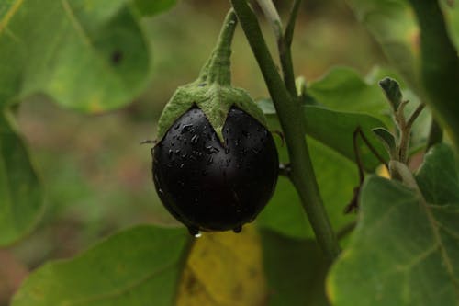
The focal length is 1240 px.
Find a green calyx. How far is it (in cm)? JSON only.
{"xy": [212, 89], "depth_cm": 69.8}
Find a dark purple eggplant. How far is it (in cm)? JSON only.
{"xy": [215, 171], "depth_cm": 66.5}
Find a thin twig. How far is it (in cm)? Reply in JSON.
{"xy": [358, 154], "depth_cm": 73.7}
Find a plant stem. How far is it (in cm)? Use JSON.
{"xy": [221, 54], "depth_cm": 72.0}
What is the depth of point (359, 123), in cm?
73.9
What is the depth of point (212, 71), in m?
0.716
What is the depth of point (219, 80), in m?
0.712
